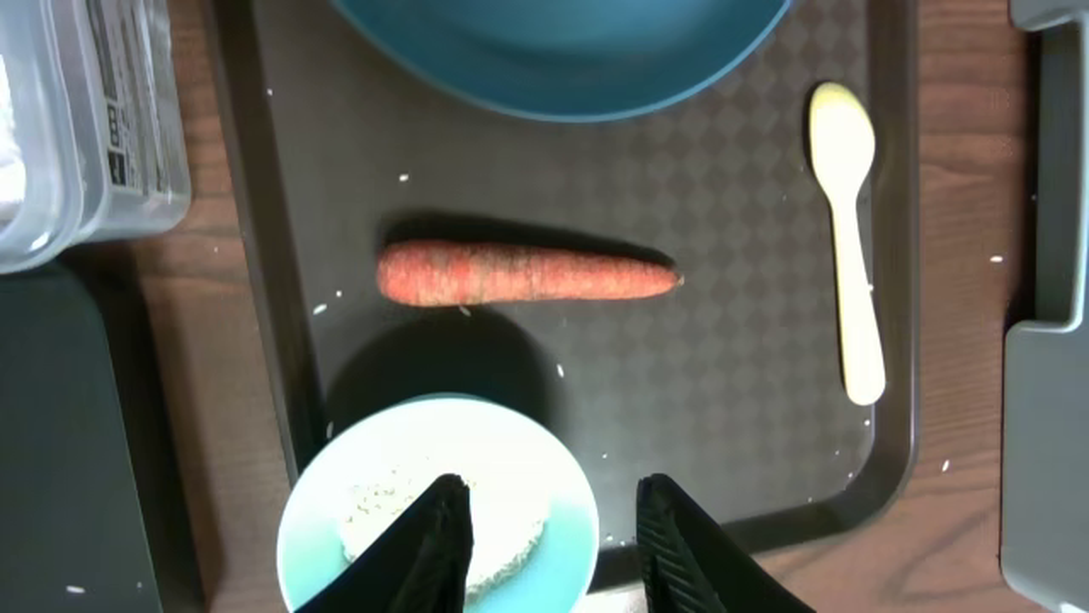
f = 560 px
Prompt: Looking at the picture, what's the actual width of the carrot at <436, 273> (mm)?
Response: 23

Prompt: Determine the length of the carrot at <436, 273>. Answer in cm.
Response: 12.9

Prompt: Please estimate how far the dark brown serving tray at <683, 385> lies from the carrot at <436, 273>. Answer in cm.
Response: 13.2

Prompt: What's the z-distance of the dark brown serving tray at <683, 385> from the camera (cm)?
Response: 27.0

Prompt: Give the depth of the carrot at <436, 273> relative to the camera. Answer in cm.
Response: 22.1

